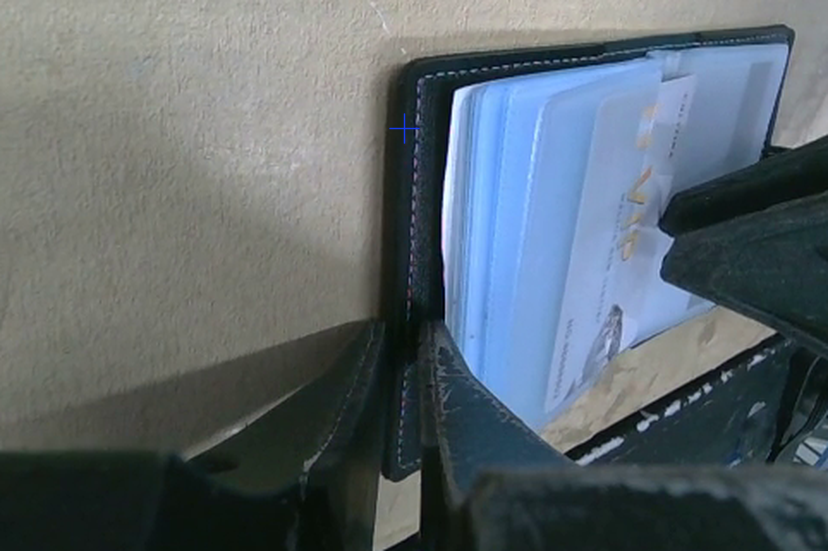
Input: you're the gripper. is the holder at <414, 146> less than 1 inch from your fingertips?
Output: no
